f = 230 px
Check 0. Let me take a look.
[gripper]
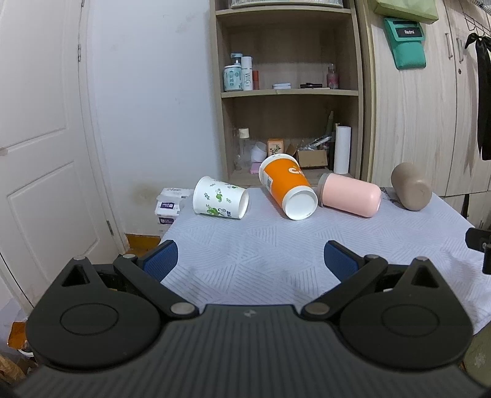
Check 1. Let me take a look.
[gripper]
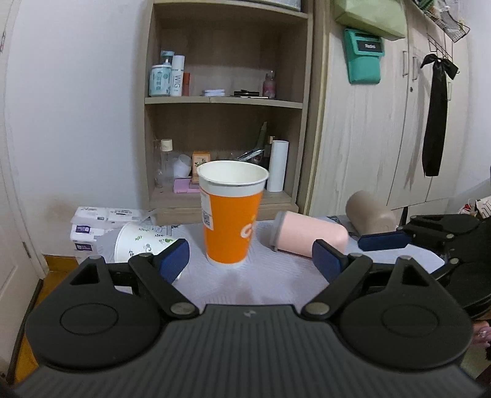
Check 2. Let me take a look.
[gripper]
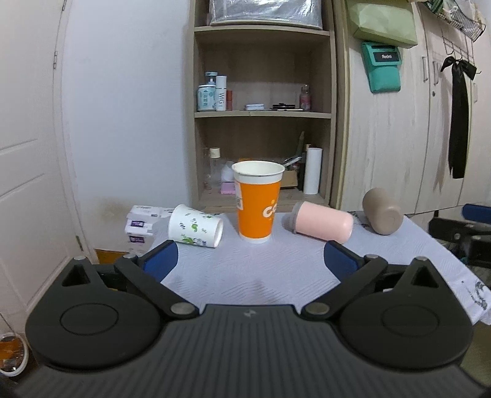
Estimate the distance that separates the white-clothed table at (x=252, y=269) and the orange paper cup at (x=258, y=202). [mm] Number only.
107
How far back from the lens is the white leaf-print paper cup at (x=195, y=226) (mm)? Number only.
364
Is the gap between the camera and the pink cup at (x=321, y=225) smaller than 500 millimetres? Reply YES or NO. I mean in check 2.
YES
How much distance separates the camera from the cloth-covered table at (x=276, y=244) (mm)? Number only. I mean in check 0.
320
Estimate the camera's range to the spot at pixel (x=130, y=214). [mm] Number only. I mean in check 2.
904
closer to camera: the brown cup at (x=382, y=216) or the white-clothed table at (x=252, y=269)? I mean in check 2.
white-clothed table
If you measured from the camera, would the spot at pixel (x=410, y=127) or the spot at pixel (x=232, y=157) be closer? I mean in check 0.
spot at pixel (x=410, y=127)
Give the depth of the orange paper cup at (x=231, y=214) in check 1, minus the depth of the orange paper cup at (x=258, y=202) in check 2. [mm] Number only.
-106
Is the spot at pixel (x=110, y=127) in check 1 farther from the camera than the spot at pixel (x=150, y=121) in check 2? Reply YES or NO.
NO
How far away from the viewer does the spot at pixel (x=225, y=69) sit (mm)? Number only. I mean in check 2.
891
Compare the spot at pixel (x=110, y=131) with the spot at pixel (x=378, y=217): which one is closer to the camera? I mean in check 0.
spot at pixel (x=378, y=217)
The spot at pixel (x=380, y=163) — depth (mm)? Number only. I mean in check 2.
702
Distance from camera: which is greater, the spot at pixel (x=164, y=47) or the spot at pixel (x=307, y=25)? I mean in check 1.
spot at pixel (x=164, y=47)
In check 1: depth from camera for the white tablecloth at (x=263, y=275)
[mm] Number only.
297
